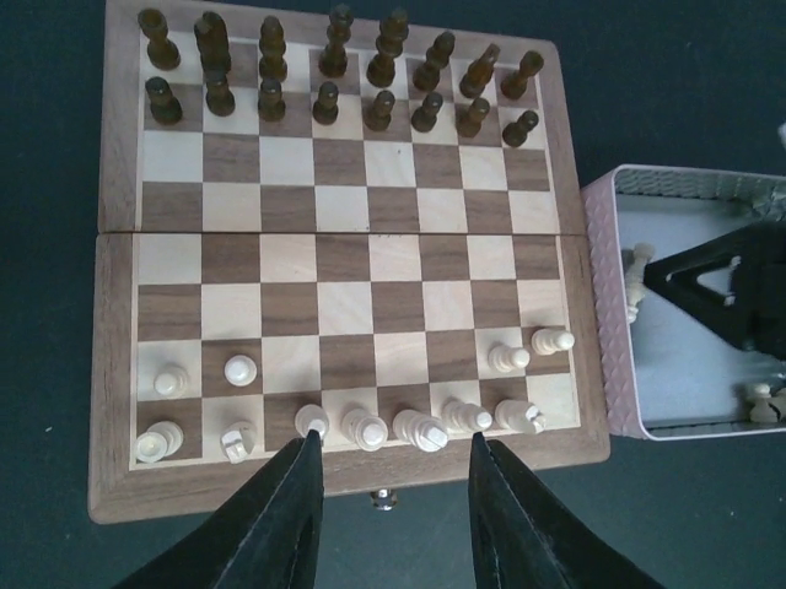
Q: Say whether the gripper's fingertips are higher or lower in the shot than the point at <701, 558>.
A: Higher.
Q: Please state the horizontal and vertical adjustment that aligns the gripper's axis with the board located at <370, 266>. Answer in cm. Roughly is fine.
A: 2 cm left, 3 cm down.
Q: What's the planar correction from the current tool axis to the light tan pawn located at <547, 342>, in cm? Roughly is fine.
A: 9 cm right, 7 cm down.
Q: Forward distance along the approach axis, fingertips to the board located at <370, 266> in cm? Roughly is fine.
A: ~19 cm.
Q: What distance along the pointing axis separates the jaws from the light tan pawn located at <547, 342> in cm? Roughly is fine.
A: ~17 cm.
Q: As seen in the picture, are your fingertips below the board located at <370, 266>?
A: Yes.
